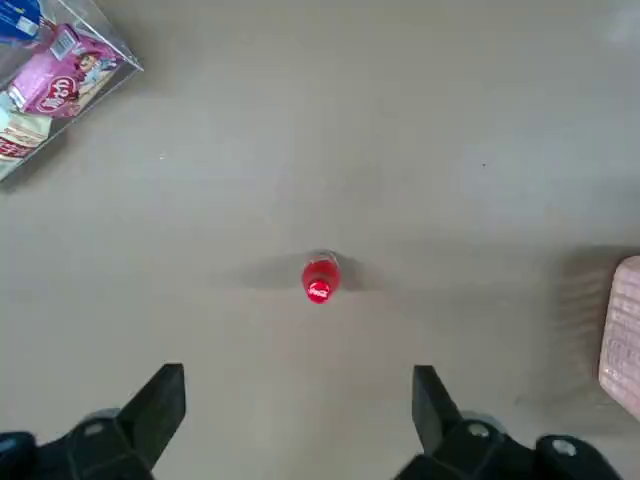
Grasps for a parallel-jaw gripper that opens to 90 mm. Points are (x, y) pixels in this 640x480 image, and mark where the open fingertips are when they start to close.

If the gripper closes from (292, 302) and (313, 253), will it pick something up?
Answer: No

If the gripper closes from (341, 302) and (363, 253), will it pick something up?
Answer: No

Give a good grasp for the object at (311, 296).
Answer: [[296, 302], [341, 265]]

